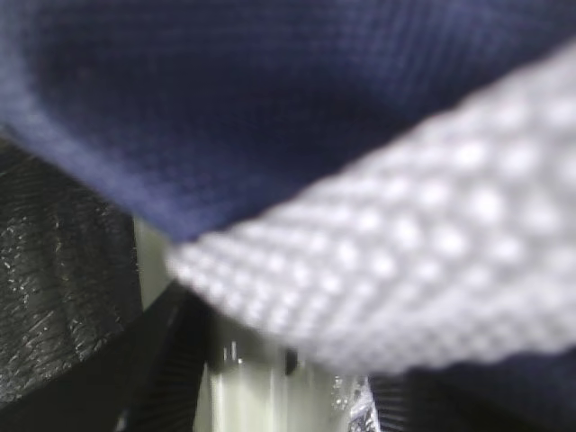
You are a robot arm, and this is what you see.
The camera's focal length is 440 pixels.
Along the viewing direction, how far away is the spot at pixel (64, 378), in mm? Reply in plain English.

The spot at pixel (64, 378) has a depth from the camera of 69 mm.

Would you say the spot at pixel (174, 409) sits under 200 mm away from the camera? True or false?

True.

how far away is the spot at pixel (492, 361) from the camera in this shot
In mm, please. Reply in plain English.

The estimated depth of the spot at pixel (492, 361) from the camera is 70 mm.

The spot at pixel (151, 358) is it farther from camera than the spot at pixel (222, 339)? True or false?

False.

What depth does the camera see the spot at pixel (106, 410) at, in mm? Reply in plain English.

Relative to the camera, the spot at pixel (106, 410) sits at a depth of 60 mm.

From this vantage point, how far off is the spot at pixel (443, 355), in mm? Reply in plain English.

The distance from the camera to the spot at pixel (443, 355) is 73 mm.

